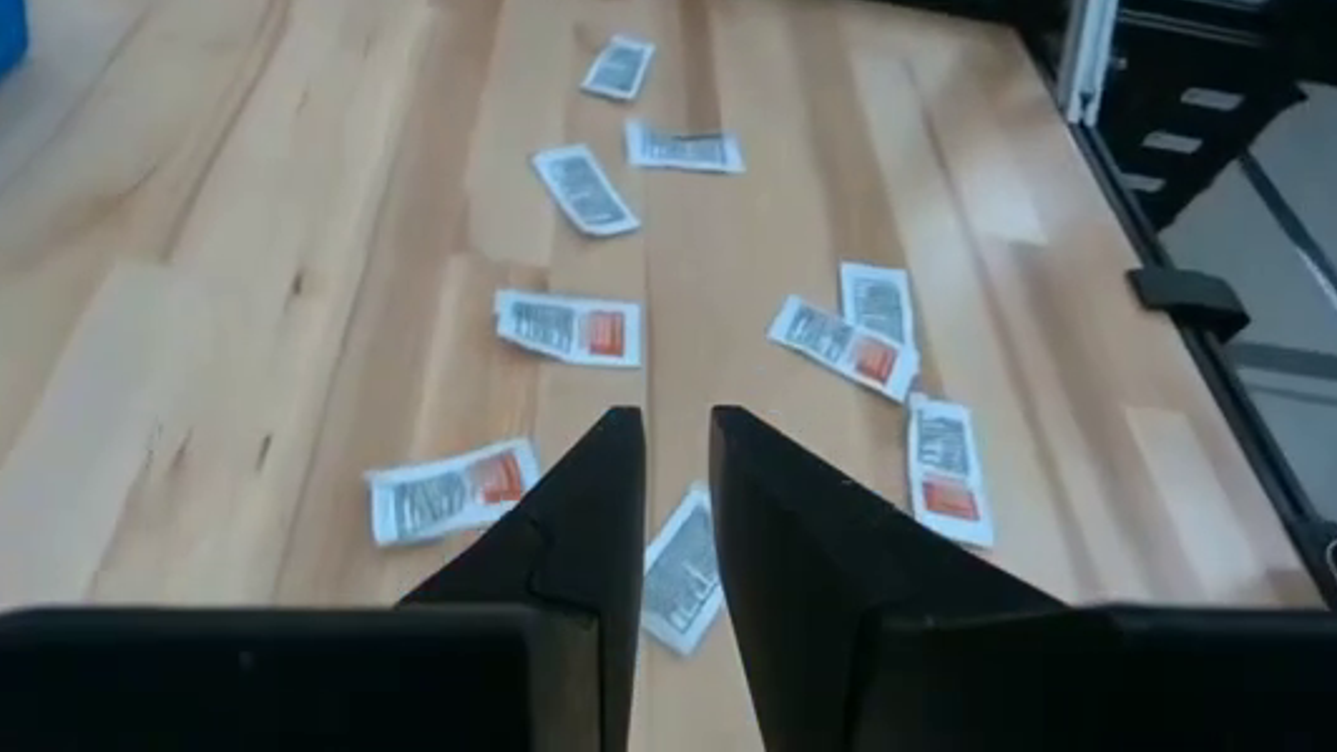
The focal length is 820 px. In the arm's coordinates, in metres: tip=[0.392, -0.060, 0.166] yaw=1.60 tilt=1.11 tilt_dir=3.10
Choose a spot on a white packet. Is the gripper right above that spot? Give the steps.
White packet: at (679, 567)
Where the gripper would land: below the image
Gap right in the image ≈ 0.036 m
Gap up in the image ≈ 0.067 m
Image right, in the arm's axes = (cos(yaw), sin(yaw)) = (cos(1.60), sin(1.60)) = (-0.029, 1.000)
Image up, in the arm's axes = (-sin(yaw), cos(yaw)) = (-1.000, -0.029)
Move = gap right · image right + gap up · image up = 0.036 · (-0.029, 1.000) + 0.067 · (-1.000, -0.029) = (-0.068, 0.034) m
New position = tip + move = (0.392, -0.060) + (-0.068, 0.034) = (0.324, -0.026) m
Length of the move = √((-0.068)² + 0.034²) = 0.076 m
Lined up (within 0.02 m)? 0.076 ≥ 0.02, so no
